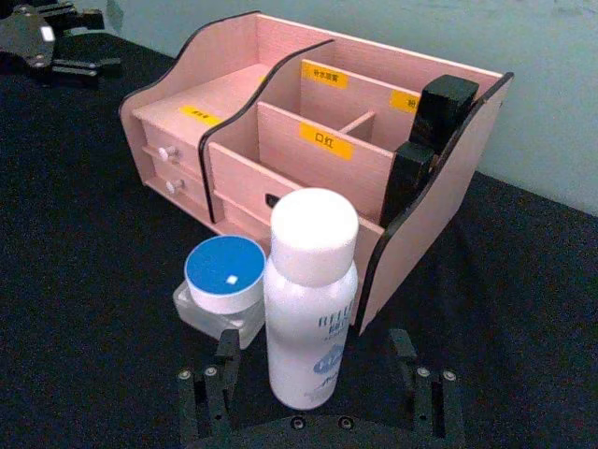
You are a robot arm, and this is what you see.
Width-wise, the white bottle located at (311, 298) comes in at four centimetres.
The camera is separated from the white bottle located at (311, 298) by fifteen centimetres.
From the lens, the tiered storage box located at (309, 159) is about thirty centimetres away.
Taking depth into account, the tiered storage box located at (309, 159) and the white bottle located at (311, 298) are seventeen centimetres apart.
